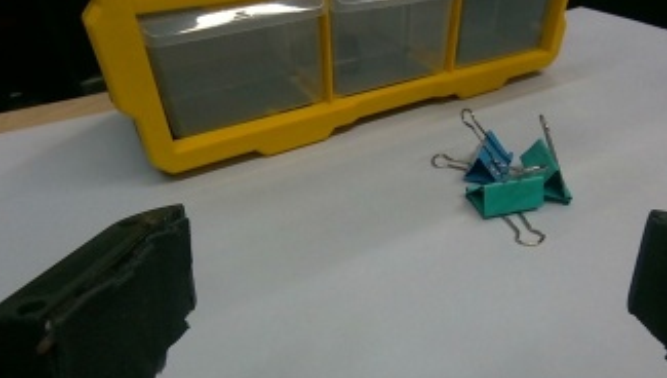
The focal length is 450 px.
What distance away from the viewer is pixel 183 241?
8.7 cm

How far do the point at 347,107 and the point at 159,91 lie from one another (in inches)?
5.31

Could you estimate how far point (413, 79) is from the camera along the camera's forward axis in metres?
0.386

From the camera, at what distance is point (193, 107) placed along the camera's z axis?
0.308 meters

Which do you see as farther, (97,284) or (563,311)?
(563,311)

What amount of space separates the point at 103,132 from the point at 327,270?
240mm

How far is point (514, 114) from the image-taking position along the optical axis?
38.2 cm

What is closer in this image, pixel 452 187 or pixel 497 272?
pixel 497 272

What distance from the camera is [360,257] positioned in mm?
250

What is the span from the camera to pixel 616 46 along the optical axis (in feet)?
1.677

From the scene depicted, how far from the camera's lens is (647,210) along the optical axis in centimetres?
27.2

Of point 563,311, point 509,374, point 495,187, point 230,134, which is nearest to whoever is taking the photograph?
point 509,374

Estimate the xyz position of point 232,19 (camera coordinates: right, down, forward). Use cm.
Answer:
(-6.0, -10.2, 27.9)

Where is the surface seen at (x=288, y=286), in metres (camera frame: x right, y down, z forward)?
(-0.023, 0.051, 0.235)

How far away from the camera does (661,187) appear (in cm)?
29.0

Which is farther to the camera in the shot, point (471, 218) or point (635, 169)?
point (635, 169)

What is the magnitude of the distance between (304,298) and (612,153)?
0.868ft

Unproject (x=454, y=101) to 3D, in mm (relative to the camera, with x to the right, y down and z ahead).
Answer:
(112, -80, 404)

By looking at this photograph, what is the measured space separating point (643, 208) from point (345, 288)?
8.03 inches

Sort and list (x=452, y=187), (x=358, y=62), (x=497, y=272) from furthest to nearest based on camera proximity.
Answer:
(x=358, y=62) → (x=452, y=187) → (x=497, y=272)

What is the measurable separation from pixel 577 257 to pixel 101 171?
319mm

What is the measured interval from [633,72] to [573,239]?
303mm

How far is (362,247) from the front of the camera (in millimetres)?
256
